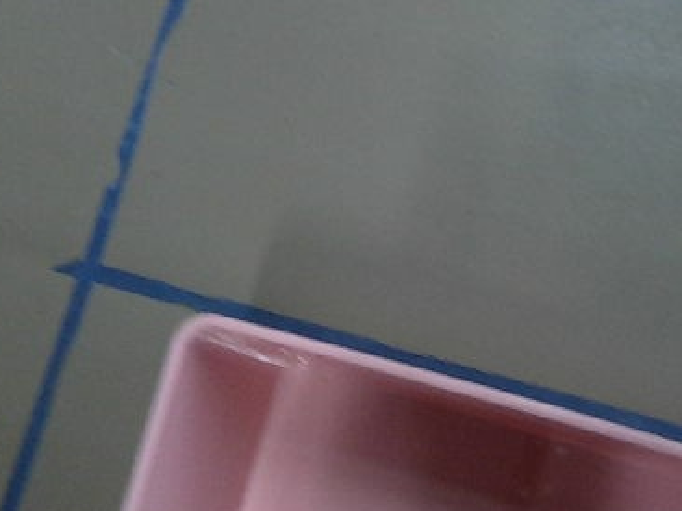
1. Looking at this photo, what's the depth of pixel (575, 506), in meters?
Roughly 0.381 meters.
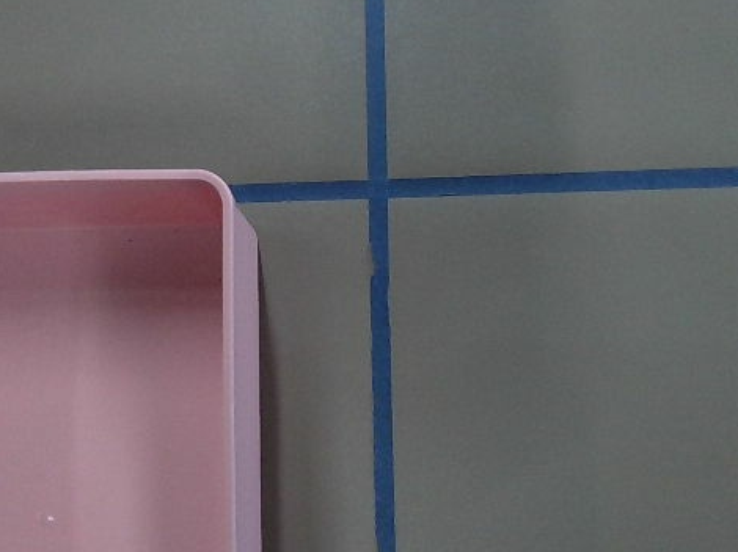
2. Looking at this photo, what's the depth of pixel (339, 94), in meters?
Roughly 0.387 meters.
